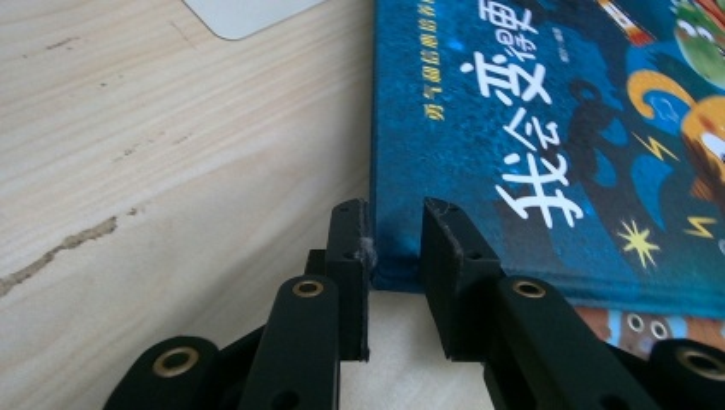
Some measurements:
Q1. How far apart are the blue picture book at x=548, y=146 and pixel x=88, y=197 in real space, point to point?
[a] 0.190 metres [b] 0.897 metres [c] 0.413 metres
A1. a

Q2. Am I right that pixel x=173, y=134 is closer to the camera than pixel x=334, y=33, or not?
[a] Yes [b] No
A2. a

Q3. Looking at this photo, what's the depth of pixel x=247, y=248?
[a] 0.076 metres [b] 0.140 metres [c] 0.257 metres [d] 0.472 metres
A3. b

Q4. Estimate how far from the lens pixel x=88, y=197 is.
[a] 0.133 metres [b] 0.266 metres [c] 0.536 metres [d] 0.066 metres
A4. a

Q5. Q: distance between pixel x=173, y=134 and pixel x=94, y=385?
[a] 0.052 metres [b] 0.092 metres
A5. b

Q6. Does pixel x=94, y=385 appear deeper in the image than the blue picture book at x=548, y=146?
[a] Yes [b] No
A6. b

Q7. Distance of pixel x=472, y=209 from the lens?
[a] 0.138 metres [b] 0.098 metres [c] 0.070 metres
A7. a

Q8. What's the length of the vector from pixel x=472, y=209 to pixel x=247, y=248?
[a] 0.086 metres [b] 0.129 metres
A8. a

